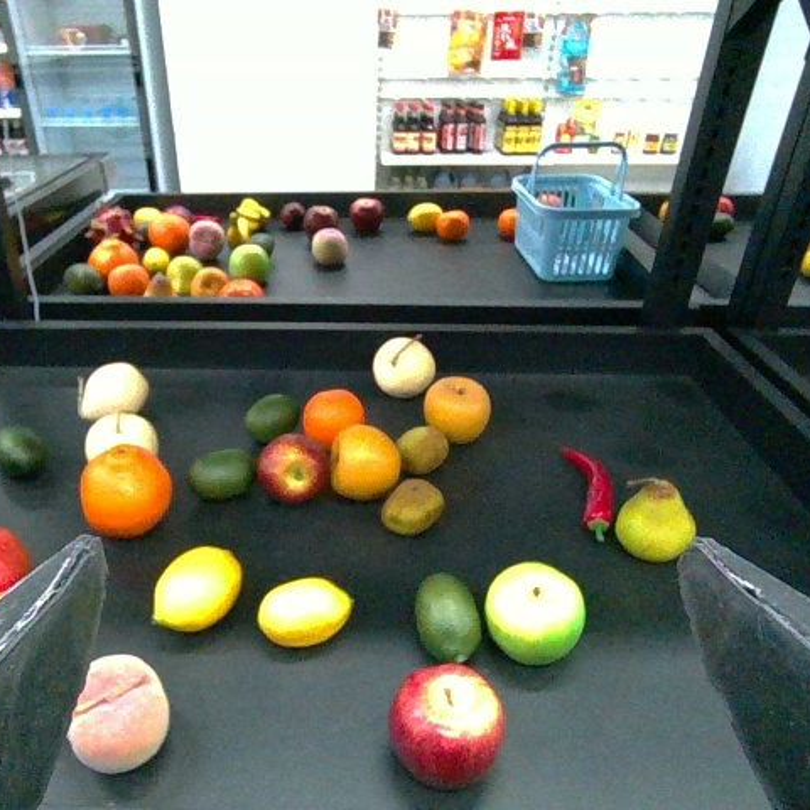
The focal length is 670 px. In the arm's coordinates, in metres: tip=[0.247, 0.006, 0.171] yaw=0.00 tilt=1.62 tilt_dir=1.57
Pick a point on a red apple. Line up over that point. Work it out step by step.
Red apple: pixel (446, 716)
Going straight down, the gripper lands: below the image
Error right in the image ≈ 0.062 m
Error up in the image ≈ 0.241 m
Image right, in the arm's axes = (cos(yaw), sin(yaw)) = (cos(0.00), sin(0.00)) = (1.000, 0.000)
Image up, in the arm's axes = (-sin(yaw), cos(yaw)) = (0.000, 1.000)
Move = error right × image right + error up × image up = 0.062 × (1.000, 0.000) + 0.241 × (0.000, 1.000) = (0.062, 0.241) m
New position = tip + move = (0.247, 0.006) + (0.062, 0.241) = (0.309, 0.247) m
Length of the move = √(0.062² + 0.241²) = 0.249 m
Lined up to begin with (within 0.02 m)? 0.249 ≥ 0.02, so no
